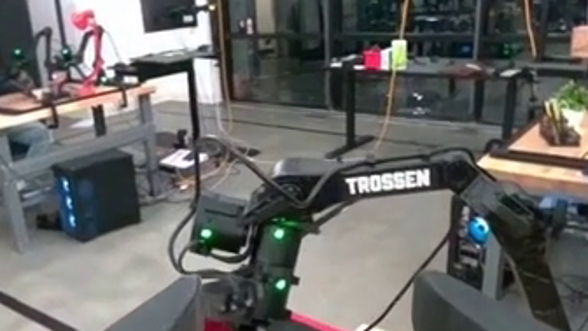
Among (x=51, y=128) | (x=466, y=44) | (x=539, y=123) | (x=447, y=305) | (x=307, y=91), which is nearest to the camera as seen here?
(x=447, y=305)

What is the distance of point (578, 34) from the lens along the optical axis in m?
3.191

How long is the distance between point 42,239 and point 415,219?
2.363m

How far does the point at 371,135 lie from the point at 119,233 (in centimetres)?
252.2

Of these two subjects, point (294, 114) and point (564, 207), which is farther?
point (294, 114)

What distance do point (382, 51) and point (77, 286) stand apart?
8.900ft

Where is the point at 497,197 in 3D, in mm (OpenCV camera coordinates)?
(219, 35, 625)

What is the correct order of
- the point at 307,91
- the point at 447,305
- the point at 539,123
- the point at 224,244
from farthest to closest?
1. the point at 307,91
2. the point at 539,123
3. the point at 224,244
4. the point at 447,305

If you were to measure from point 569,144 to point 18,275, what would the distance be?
9.146ft

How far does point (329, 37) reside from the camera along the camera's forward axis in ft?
18.392

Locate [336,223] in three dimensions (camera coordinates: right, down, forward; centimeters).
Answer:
(26.4, 37.1, 361.0)

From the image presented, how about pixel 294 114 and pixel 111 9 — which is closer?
pixel 111 9

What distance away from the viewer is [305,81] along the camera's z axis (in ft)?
19.516

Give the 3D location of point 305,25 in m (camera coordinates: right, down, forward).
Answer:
(0.100, -1.389, 5.776)

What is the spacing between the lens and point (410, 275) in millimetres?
2942

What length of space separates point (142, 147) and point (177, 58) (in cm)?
70.5

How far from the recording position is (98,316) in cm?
263.3

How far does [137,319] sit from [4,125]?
133.66 inches

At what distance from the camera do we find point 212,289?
2.022 feet

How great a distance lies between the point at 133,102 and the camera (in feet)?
13.445

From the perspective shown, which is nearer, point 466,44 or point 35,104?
point 35,104

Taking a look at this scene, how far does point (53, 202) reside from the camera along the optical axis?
360.5 cm

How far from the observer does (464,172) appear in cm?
63.3
